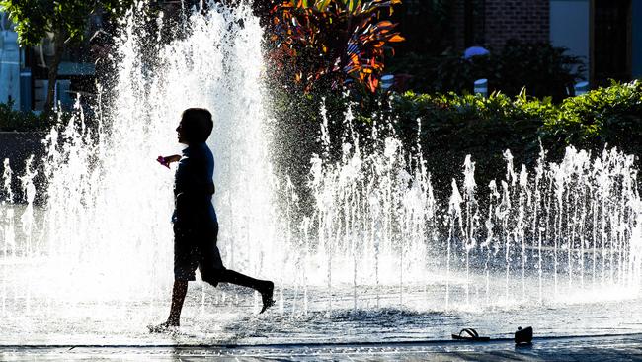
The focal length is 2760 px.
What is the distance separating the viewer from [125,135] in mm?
35187

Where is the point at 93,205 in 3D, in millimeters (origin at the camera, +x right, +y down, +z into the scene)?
(-2781, 296, 33687)

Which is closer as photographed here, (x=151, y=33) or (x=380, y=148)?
(x=380, y=148)

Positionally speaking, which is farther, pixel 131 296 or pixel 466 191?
pixel 466 191

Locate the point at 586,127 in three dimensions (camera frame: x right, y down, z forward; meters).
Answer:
(3.05, -0.62, 31.70)

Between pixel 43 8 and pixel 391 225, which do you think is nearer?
pixel 391 225

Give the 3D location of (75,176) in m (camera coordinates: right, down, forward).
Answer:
(-3.26, -0.06, 36.62)

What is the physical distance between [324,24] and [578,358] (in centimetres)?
2237

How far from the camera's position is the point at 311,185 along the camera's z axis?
32531mm

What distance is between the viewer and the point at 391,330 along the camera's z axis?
57.6 feet

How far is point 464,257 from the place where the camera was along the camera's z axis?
26.5 m

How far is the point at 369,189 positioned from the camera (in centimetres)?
3272

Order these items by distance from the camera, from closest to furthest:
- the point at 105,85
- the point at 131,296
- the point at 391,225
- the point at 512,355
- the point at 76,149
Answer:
1. the point at 512,355
2. the point at 131,296
3. the point at 391,225
4. the point at 76,149
5. the point at 105,85

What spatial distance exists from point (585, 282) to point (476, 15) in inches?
1219

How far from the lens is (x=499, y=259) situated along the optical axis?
26328 mm

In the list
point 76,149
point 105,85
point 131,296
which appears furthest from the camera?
point 105,85

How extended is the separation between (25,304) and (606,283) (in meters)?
5.35

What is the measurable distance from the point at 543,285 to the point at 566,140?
8.96 m

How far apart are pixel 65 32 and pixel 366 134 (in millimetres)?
12955

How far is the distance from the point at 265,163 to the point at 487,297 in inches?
301

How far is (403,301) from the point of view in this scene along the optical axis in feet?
66.9

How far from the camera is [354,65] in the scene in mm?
37187

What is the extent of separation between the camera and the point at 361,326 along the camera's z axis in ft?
58.7
